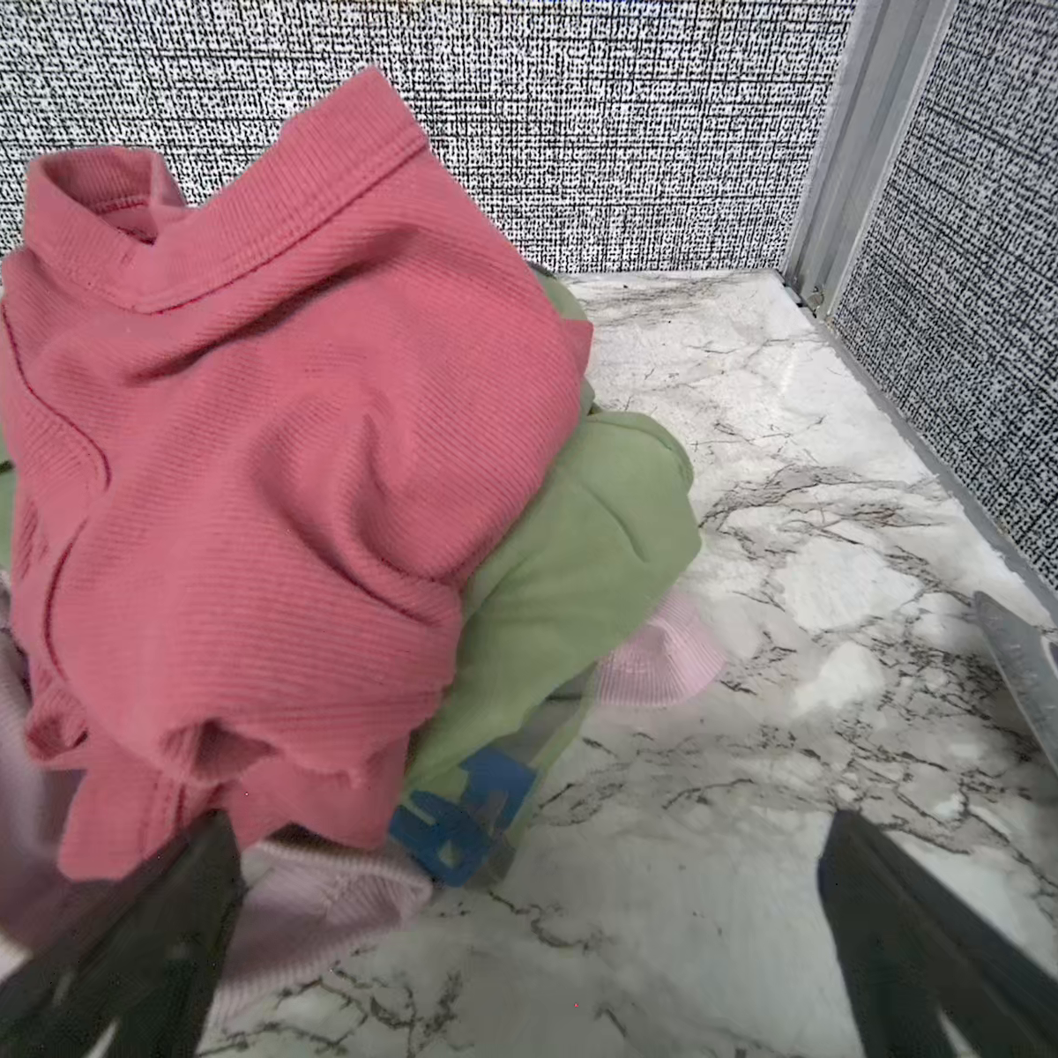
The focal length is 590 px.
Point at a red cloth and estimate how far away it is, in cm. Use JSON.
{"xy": [291, 368], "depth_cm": 12.3}
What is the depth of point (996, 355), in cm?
32.3
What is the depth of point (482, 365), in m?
0.124
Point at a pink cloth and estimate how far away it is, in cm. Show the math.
Pixel: (667, 659)
Edge pixels: (621, 707), (705, 621)
Size in pixels = sqrt((705 - 621)^2 + (707 - 621)^2) = 120 px
True size ≈ 4.3 cm
Distance = focal length * true size / size in pixels = 590 * 4.3 / 120 = 21.1 cm
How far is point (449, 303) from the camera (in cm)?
12.5
